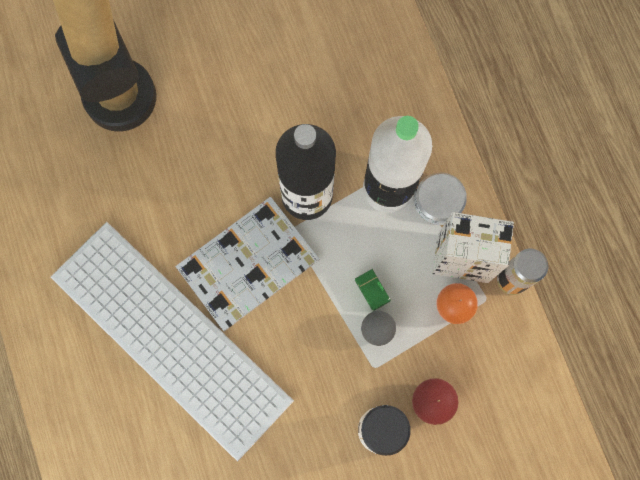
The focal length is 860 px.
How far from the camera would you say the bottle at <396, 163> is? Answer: Around 1.2 metres
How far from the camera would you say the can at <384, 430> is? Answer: Around 1.3 metres
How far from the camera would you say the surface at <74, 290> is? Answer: Around 1.4 metres
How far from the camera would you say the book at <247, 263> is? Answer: Around 1.4 metres
